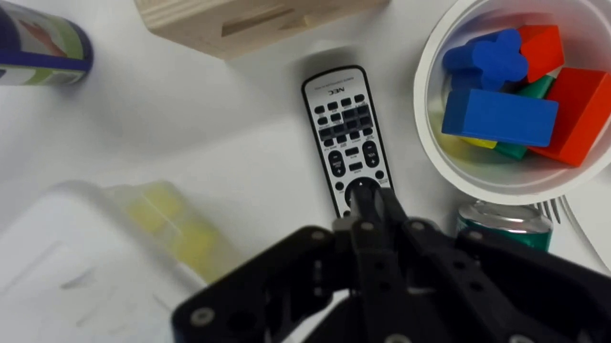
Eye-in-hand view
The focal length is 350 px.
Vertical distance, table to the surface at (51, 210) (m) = 0.128
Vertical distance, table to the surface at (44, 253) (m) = 0.128
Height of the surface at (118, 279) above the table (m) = 0.127
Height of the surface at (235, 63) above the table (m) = 0.000
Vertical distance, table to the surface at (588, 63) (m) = 0.029
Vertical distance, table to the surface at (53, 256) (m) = 0.128
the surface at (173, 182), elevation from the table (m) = 0.000
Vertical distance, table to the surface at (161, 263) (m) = 0.125
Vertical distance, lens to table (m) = 0.283
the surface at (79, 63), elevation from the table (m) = 0.017
